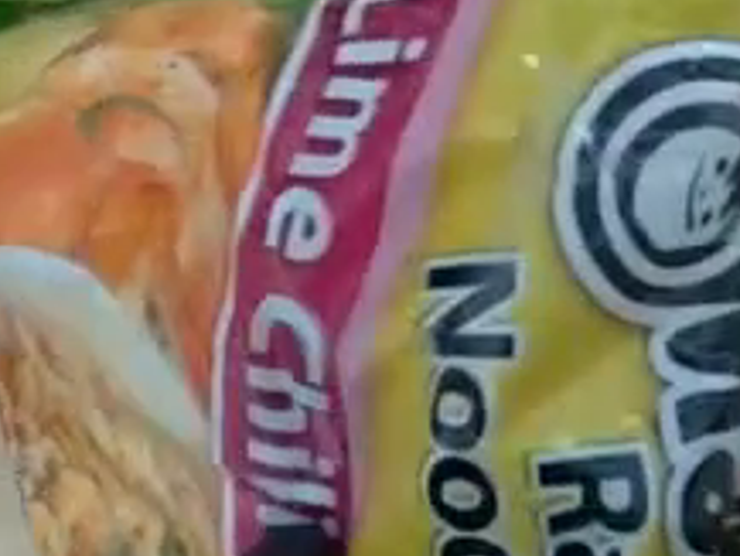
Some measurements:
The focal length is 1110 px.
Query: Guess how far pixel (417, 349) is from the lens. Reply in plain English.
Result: In this image, the depth of pixel (417, 349) is roughly 8.8 centimetres.
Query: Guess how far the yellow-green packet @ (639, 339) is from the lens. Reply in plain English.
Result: In this image, the depth of the yellow-green packet @ (639, 339) is roughly 8.4 centimetres.
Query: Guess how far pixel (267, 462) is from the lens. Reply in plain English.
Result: In this image, the depth of pixel (267, 462) is roughly 9.7 centimetres.
